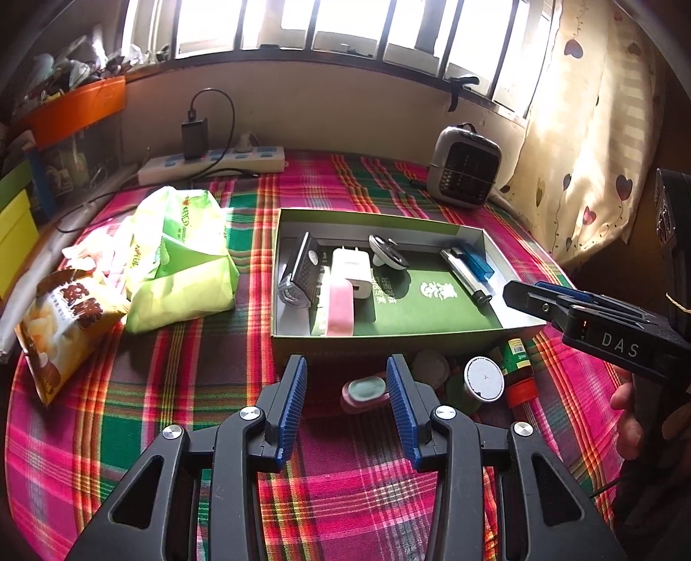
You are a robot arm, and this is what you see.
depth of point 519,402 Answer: Its depth is about 155 mm.
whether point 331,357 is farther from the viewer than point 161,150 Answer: No
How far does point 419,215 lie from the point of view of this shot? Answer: 359 mm or so.
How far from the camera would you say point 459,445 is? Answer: Maybe 62 mm.
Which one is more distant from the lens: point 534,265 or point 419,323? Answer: Point 534,265 is deeper.
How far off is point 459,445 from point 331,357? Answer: They're about 115 mm apart.
